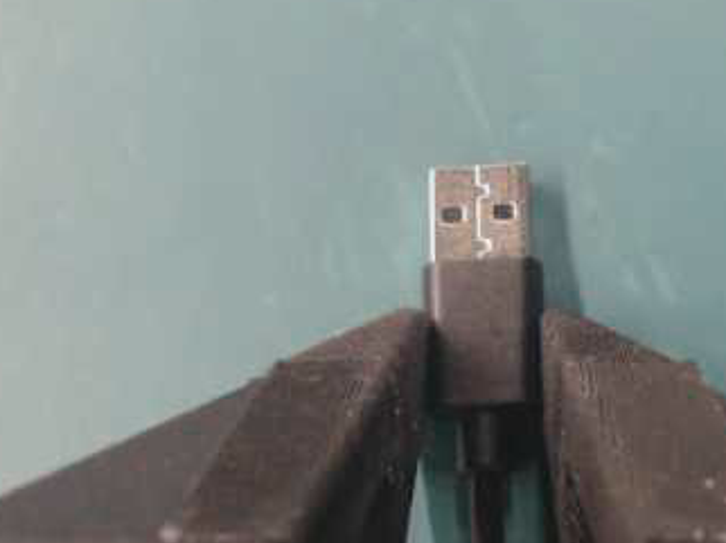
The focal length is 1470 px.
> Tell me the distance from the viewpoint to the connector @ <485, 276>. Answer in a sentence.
Seen from the camera, the connector @ <485, 276> lies at a depth of 5.7in.
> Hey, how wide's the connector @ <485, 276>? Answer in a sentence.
In reality, the connector @ <485, 276> is 0.4in wide.
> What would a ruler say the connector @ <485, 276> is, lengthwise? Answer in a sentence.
From one end to the other, the connector @ <485, 276> is roughly 0.9in.
